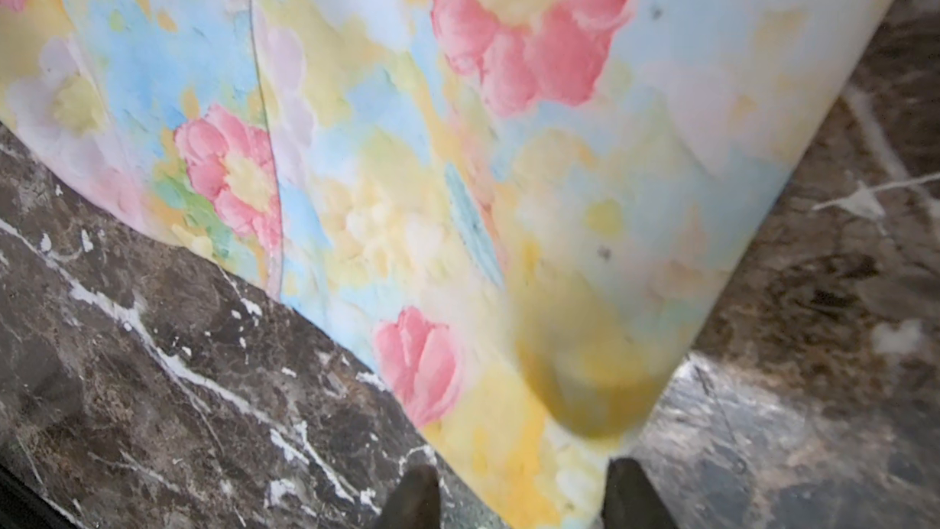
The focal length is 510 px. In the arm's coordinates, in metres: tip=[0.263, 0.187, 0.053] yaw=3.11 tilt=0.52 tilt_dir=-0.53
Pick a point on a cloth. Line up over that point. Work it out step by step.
Cloth: pixel (429, 23)
Going straight down, the gripper lands at: (593, 372)
Error right in the picture ≈ -0.031 m
Error up in the picture ≈ 0.079 m
Picture right, in the arm's axes = (cos(yaw), sin(yaw)) = (cos(3.11), sin(3.11)) = (-1.000, 0.032)
Picture up, in the arm's axes = (-sin(yaw), cos(yaw)) = (-0.032, -1.000)
Move = error right × picture right + error up × picture up = -0.031 × (-1.000, 0.032) + 0.079 × (-0.032, -1.000) = (0.028, -0.080) m
Goal = tip + move = (0.263, 0.187) + (0.028, -0.080) = (0.291, 0.107) m
Distance to move = √(0.028² + (-0.080)²) = 0.085 m
Lined up before the move (within 0.02 m)? 0.085 ≥ 0.02, so no
